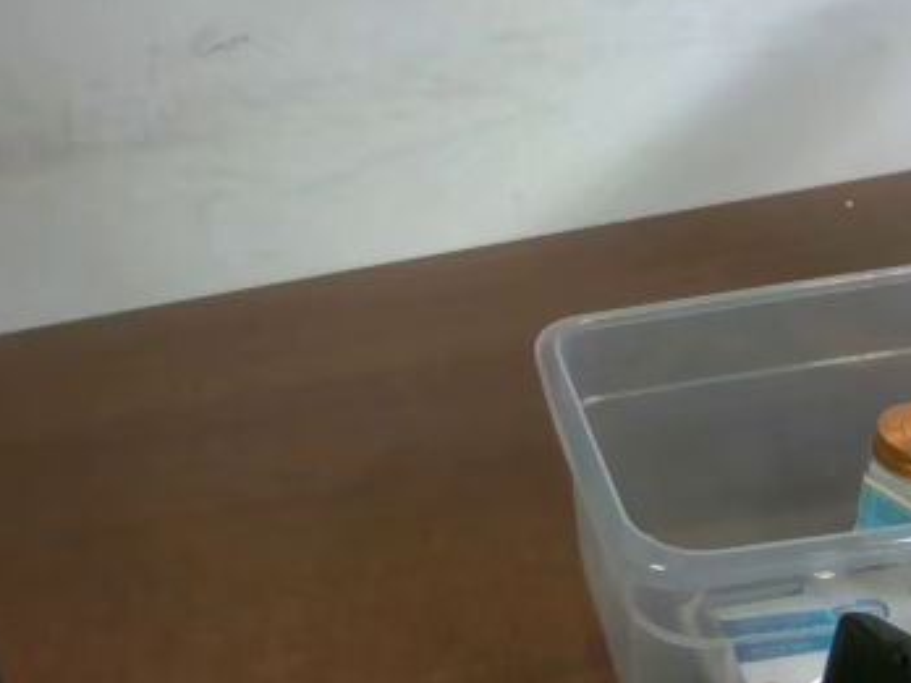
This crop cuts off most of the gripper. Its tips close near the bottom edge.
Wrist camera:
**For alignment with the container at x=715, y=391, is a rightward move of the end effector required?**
Yes.

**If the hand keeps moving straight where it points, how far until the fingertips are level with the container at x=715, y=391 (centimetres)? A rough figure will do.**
22

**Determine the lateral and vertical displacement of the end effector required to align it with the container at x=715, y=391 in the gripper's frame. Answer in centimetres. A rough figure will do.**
right by 11 and down by 8

